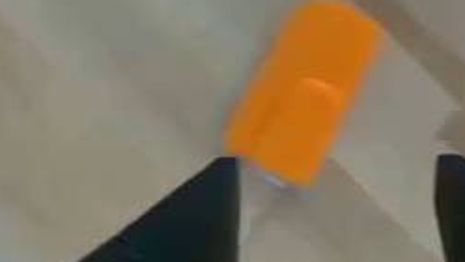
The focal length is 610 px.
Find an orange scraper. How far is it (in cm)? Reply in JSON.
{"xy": [301, 94], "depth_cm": 20.1}
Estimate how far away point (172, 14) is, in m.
0.206
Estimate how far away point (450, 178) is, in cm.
10.2
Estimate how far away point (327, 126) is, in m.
0.201
